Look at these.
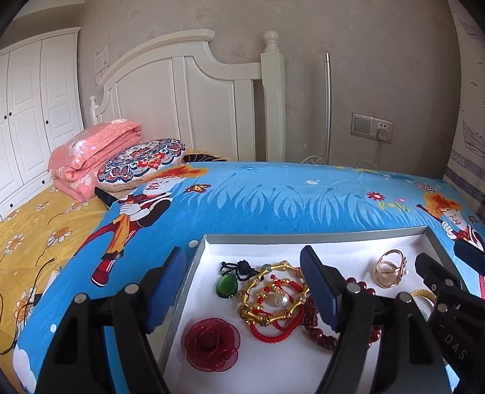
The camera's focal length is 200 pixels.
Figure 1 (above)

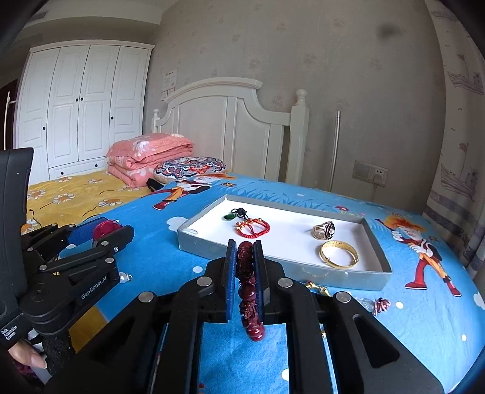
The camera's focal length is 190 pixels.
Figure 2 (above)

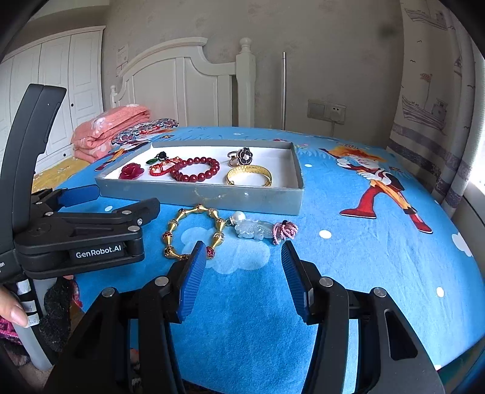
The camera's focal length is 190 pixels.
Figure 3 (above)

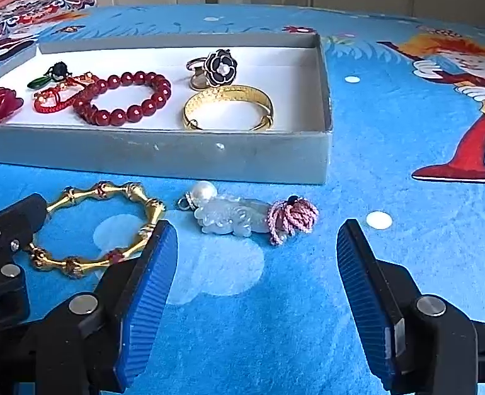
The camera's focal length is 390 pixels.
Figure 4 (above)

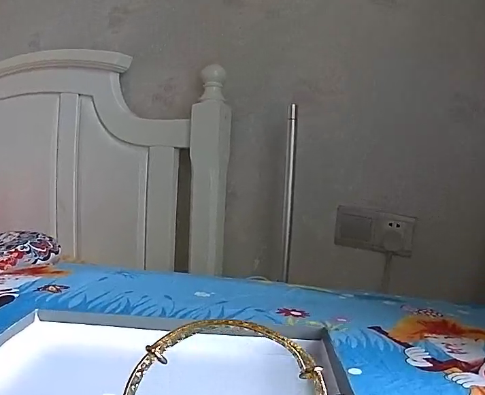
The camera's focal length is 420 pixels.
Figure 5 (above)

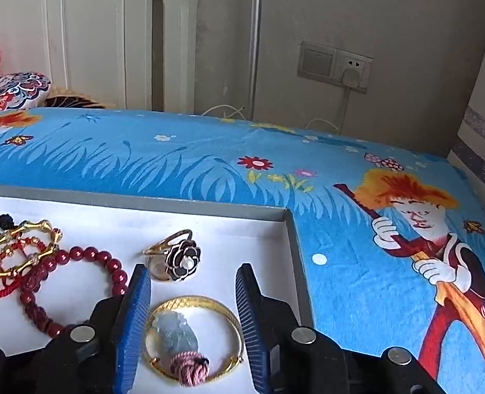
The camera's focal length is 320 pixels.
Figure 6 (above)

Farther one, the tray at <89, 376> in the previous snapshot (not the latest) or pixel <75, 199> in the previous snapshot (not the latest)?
Pixel <75, 199> in the previous snapshot (not the latest).

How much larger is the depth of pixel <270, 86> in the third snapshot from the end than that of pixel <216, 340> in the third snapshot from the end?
About 0.157 meters.

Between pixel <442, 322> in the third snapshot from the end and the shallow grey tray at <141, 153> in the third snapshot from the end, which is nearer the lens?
Pixel <442, 322> in the third snapshot from the end.

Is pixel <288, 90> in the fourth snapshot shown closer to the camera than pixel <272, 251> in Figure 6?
Nope.

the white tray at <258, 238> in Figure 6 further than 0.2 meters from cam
Yep.

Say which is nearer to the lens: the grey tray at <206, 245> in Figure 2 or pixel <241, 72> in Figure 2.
The grey tray at <206, 245> in Figure 2.

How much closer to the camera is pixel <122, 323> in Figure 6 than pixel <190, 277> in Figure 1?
0.079 meters.

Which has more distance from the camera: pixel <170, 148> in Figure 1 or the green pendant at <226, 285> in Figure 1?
Pixel <170, 148> in Figure 1.

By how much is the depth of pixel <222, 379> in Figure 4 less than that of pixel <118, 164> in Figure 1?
0.459 meters.

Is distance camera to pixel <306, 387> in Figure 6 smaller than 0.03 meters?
Nope.

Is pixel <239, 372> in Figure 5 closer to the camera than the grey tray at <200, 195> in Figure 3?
Nope.

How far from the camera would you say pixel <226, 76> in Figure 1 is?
About 0.686 meters.

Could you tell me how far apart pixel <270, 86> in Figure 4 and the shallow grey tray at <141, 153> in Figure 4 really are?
About 0.135 meters.

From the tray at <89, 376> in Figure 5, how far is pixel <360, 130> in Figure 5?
About 0.783 meters.

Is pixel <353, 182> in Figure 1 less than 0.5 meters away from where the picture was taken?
Yep.

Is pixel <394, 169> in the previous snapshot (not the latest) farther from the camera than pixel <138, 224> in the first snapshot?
Yep.

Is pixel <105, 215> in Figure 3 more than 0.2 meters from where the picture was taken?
Nope.

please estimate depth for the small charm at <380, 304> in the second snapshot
About 0.142 meters.

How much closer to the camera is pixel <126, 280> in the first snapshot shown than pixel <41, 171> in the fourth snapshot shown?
0.042 meters.

